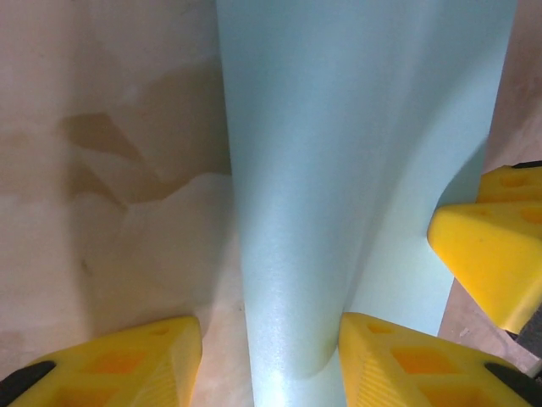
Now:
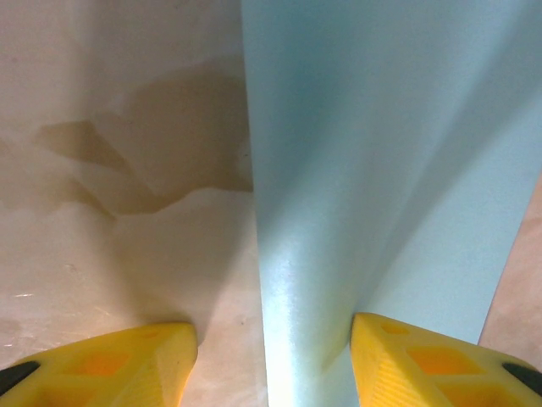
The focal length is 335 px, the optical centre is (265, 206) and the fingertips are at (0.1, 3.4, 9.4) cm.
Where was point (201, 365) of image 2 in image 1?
[205, 359]
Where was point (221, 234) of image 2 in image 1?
[218, 220]
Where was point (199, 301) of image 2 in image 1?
[201, 291]
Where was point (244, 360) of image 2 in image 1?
[243, 351]
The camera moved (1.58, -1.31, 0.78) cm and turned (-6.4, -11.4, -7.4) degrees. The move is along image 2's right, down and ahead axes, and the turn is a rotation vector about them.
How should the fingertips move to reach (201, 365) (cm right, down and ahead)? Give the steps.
Same point in image 1: (205, 359)
Lens distortion: small
With the camera's turn undone = (205, 359) rotated by (6.4, 11.4, 7.4) degrees = (258, 309)
Shift in x = 258 - 201 = 57 px
Pixels from centre = 258 - 265 = -7 px
Depth = (focal length * move right - pixels from centre * move ahead) / shift = (335 * 1.58 - (-7) * 0.78) / 57 = (529.3 - (-5.46)) / 57 = 534.76 / 57 = 9.4 cm
Right of the camera = (x - centre x) * depth / focal length = (201 - 265) * 9.4 / 335 = -1.8 cm
Down from the camera = (y - centre y) * depth / focal length = (365 - 206) * 9.4 / 335 = 4.5 cm
Offset = (right, down, depth) - fingertips = (-1.8, 4.5, 9.4) - (0.1, 3.4, 9.4) = (-1.9, 1.1, 0.0) cm
Between the fingers? yes
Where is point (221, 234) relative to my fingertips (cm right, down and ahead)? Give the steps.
Same point in image 1: (218, 220)
Lens distortion: small
With the camera's turn undone = (218, 220) rotated by (6.4, 11.4, 7.4) degrees = (286, 181)
Shift in x = 286 - 221 = 65 px
Pixels from centre = 286 - 265 = 21 px
Depth = (focal length * move right - pixels from centre * move ahead) / shift = (335 * 1.58 - 21 * 0.78) / 65 = (529.3 - 16.38) / 65 = 512.92 / 65 = 7.9 cm
Right of the camera = (x - centre x) * depth / focal length = (221 - 265) * 7.9 / 335 = -1.0 cm
Down from the camera = (y - centre y) * depth / focal length = (234 - 206) * 7.9 / 335 = 0.7 cm
Offset = (right, down, depth) - fingertips = (-1.0, 0.7, 7.9) - (0.1, 3.4, 9.4) = (-1.1, -2.7, -1.5) cm
Between the fingers? no
